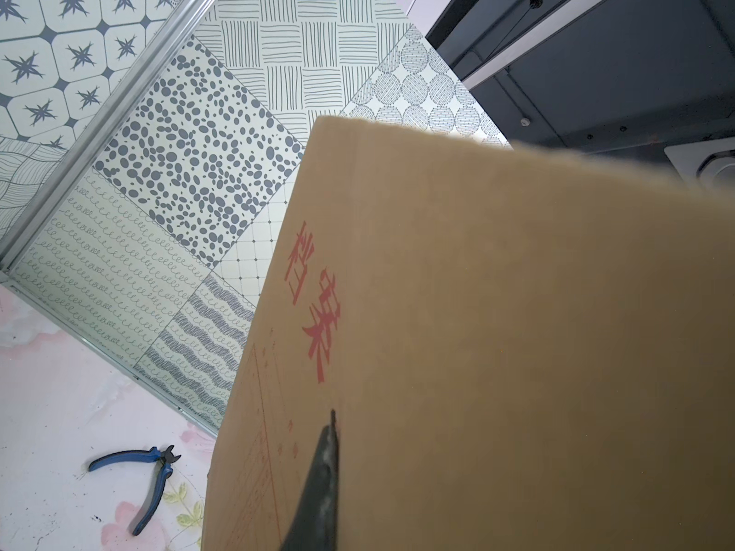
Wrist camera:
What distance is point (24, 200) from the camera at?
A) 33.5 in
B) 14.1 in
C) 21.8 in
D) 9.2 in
C) 21.8 in

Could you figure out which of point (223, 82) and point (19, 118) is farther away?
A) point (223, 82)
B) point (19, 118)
A) point (223, 82)

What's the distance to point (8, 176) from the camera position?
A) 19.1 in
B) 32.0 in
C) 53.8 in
A) 19.1 in

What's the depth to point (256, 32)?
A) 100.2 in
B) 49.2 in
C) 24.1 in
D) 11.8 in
C) 24.1 in

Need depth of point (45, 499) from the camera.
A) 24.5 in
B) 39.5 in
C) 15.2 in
C) 15.2 in

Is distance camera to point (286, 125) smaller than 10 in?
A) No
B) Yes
A) No

